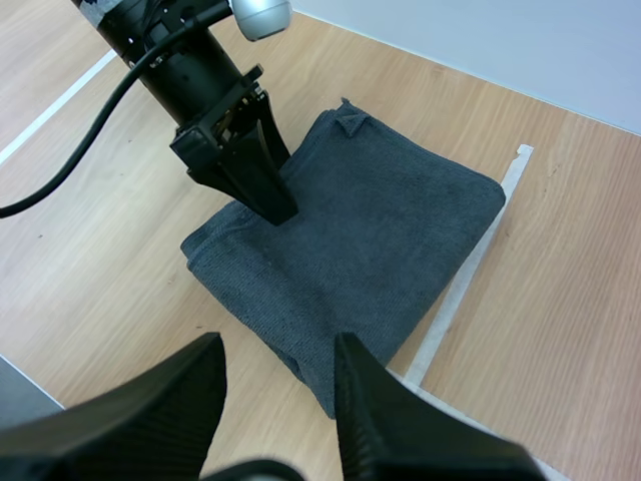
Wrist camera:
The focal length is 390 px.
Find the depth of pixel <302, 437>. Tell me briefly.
Pixel <302, 437> sits 27.0 cm from the camera.
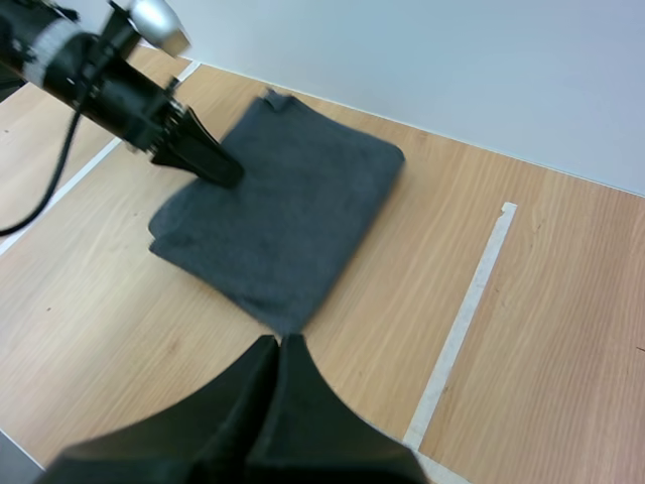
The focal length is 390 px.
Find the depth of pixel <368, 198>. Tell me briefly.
Pixel <368, 198> sits 37.0 cm from the camera.
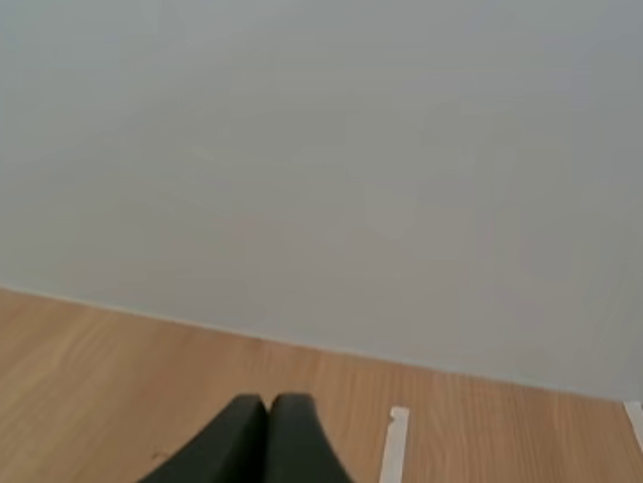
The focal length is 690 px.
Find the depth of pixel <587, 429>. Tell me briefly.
Pixel <587, 429> sits 44.9 cm from the camera.
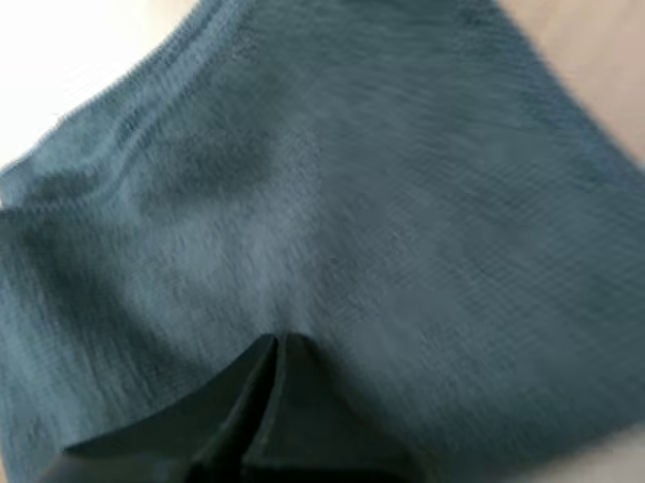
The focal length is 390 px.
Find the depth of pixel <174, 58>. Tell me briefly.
Pixel <174, 58> sits 14.9 cm from the camera.
